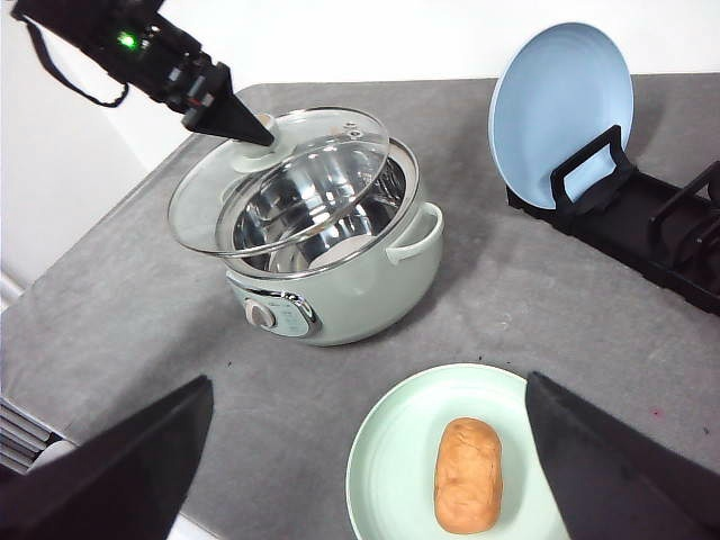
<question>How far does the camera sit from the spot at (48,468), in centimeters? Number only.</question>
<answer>8.2</answer>
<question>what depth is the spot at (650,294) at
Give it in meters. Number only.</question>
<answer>0.510</answer>
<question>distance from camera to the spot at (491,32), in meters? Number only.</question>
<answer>0.824</answer>
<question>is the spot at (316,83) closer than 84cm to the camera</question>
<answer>No.</answer>
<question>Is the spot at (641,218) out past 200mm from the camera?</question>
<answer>Yes.</answer>
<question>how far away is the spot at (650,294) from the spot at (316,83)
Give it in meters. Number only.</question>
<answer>0.795</answer>
